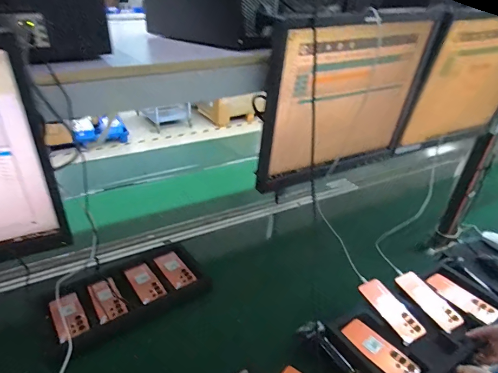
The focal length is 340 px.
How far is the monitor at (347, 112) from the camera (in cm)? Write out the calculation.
Edges: (256, 188), (439, 13)
Physical size ≈ 49.5 cm
Size in pixels = sqrt((439 - 256)^2 + (188 - 13)^2) = 253 px
Distance = focal length * physical size / size in pixels = 340 * 49.5 / 253 = 66.5 cm
